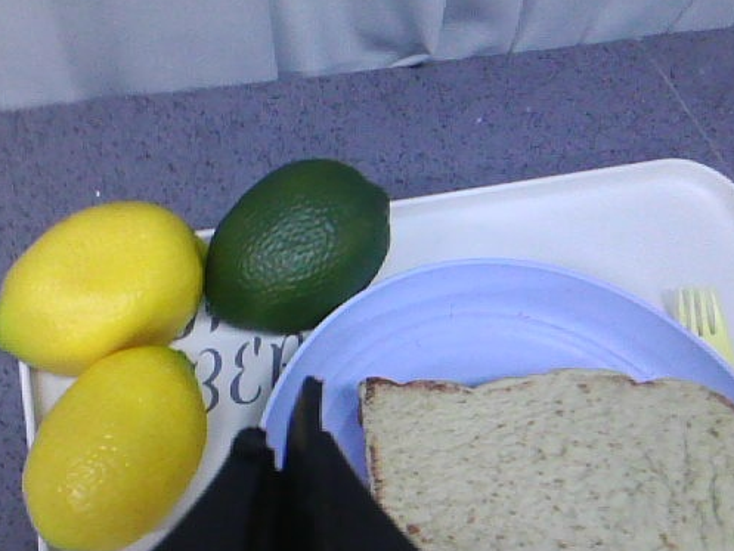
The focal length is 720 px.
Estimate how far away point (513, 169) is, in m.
0.397
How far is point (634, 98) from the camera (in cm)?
43.6
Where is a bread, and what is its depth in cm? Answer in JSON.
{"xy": [587, 513], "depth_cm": 24.6}
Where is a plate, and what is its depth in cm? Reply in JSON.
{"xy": [468, 322], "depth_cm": 33.3}
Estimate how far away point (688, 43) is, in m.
0.465
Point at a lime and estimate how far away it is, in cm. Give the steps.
Position in the image: (299, 240)
Opposite edges: (224, 321), (367, 178)
Span in the image = sqrt((367 - 224)**2 + (321 - 178)**2) = 202 px
True span ~ 8.6 cm
Depth = focal length * true span / span in the image = 720 * 8.6 / 202 = 30.7 cm
